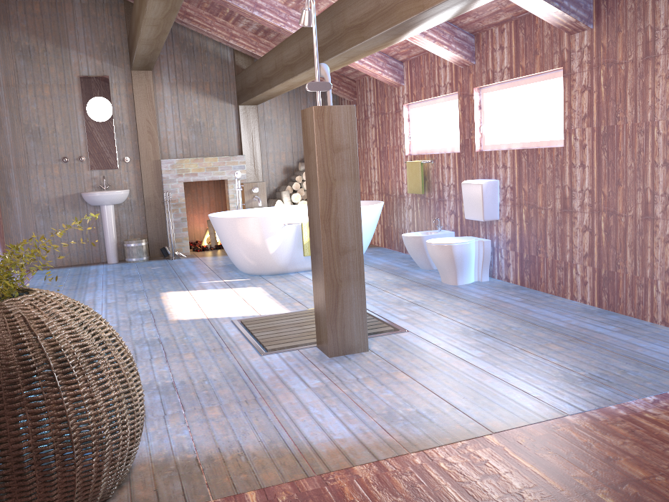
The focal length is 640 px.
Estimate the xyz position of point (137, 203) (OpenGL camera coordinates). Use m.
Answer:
(-2.64, 0.64, -8.55)

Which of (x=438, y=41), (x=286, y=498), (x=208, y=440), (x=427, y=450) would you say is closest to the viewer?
(x=286, y=498)

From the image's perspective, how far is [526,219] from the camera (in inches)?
207

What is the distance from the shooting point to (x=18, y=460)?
197 centimetres

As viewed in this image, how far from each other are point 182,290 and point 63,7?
432cm

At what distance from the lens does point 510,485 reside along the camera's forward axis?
7.34 ft

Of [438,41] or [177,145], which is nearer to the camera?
[438,41]

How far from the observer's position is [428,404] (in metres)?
3.00

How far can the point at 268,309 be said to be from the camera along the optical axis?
17.0 ft

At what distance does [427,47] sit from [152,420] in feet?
13.7

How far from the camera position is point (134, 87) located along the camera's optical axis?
8.28 m

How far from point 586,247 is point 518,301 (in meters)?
0.66

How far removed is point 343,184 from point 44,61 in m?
5.98

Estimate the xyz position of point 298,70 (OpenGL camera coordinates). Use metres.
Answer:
(-0.34, 1.71, -6.00)

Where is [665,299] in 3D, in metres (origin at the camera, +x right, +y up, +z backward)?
(2.09, -0.31, -3.97)

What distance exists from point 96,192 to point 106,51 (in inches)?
73.4

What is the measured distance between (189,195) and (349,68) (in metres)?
3.39

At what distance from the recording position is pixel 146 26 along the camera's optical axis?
5777mm

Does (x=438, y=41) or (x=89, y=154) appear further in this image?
(x=89, y=154)

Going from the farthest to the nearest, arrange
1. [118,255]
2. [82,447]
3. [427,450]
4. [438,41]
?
[118,255] > [438,41] > [427,450] > [82,447]

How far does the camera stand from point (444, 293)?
5.34m

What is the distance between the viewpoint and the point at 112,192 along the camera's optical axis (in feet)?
26.2

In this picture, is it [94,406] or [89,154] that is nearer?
[94,406]
